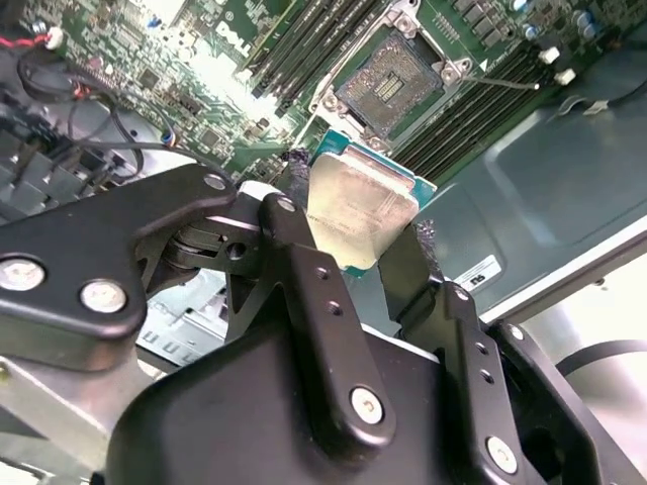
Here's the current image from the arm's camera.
the cpu @ [359, 207] / the spot at pixel [264, 366] distance - 8.6 cm
the cpu @ [359, 207] distance from lens - 14.4 cm
the spot at pixel [550, 68] z-depth - 26.7 cm
lens-to-spot at pixel [602, 437] distance - 8.6 cm
sensor-to-spot at pixel [21, 70] distance - 27.6 cm
